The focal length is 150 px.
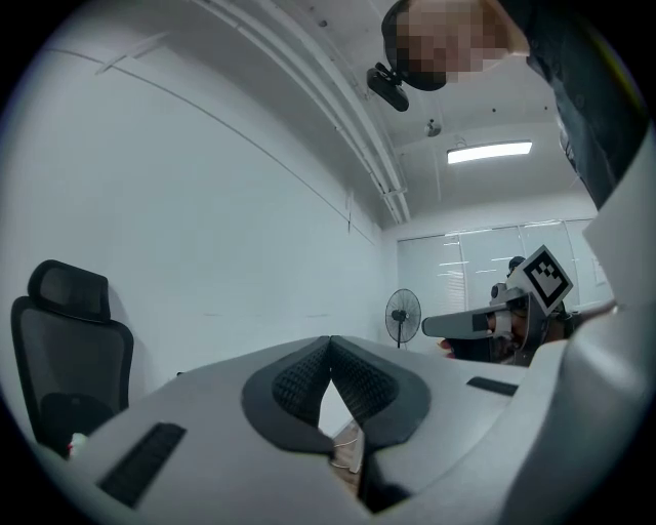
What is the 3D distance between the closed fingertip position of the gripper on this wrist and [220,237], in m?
0.815

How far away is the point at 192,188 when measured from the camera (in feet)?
1.839

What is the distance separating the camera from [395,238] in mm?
2703

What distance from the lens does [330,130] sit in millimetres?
1715

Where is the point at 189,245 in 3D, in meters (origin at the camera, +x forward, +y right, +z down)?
(0.561, -0.628, -0.074)

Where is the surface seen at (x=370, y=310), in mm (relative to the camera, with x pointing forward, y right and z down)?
(2105, 607, 688)

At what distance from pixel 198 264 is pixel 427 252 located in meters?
2.876

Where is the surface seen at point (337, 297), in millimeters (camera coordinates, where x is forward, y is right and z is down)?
(1483, 96, 351)

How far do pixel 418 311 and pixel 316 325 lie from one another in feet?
5.157

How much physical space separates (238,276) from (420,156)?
313.0 cm

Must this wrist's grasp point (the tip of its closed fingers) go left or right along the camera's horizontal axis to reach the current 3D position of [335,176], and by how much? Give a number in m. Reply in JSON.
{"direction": "right", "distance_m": 0.083}

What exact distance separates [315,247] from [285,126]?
1.116 m

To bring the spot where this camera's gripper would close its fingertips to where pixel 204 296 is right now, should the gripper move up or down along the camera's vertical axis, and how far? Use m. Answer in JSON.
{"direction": "down", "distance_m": 0.110}

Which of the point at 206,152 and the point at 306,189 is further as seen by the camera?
the point at 306,189

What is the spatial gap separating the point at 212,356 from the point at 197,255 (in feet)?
1.606

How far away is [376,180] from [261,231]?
1.587m

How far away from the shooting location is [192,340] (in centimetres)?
52.1

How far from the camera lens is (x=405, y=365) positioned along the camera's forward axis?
64 millimetres

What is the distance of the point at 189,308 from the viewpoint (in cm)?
53.7

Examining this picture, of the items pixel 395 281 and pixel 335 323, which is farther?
pixel 395 281

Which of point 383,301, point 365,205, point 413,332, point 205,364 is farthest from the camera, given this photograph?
point 383,301

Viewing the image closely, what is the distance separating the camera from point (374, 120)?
4.516 ft

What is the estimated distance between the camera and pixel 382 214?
9.615 feet

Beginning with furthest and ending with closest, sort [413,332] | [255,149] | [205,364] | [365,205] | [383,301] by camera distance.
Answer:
[383,301] > [365,205] > [413,332] > [255,149] > [205,364]

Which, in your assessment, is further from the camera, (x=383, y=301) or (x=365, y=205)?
(x=383, y=301)

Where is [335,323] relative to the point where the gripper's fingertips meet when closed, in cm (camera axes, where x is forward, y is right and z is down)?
(131.0, 6.7, 53.7)

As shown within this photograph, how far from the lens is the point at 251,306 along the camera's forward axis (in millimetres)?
794
